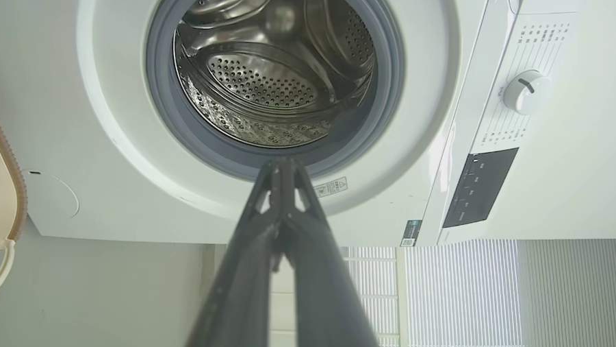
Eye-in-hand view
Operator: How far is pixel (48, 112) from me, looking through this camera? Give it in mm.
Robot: 449
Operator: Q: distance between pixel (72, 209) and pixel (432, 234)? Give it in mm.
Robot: 632
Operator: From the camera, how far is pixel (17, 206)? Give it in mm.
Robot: 426
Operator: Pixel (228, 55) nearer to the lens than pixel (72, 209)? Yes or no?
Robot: No.
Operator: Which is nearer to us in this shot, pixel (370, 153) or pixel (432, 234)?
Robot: pixel (370, 153)
